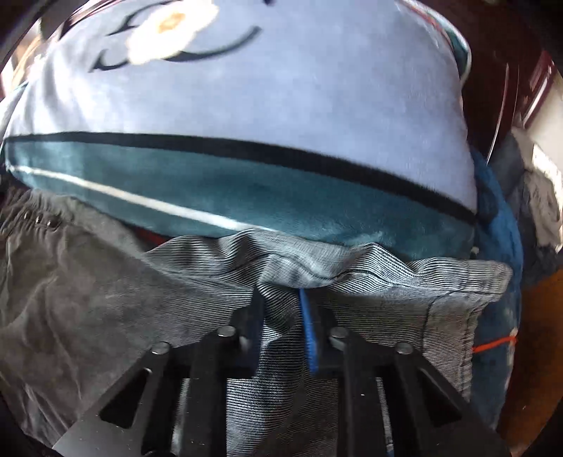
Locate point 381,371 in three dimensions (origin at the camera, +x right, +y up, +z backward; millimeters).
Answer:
(39, -52, -64)

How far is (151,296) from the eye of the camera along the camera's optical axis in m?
0.12

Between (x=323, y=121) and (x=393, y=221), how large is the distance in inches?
2.47

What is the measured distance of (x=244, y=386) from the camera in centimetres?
8.4

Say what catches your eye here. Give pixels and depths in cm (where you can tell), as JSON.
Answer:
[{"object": "pants", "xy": [352, 281], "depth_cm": 11.4}, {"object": "dark blue blanket", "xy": [500, 246]}]

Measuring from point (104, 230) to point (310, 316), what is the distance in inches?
6.59

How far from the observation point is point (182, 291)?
126mm

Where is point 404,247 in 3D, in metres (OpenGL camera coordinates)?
(0.070, -0.007, -0.107)

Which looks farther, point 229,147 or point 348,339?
point 229,147

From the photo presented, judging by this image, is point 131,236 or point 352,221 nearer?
point 352,221

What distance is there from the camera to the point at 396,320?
0.12 m

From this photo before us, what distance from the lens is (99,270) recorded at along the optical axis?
0.12 meters

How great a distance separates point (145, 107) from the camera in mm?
109

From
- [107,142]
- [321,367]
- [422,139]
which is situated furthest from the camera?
[107,142]

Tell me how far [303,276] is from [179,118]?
0.12 meters

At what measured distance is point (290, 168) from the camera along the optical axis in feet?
0.34

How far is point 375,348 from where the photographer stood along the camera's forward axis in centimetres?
7.1

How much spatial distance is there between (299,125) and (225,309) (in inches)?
4.35
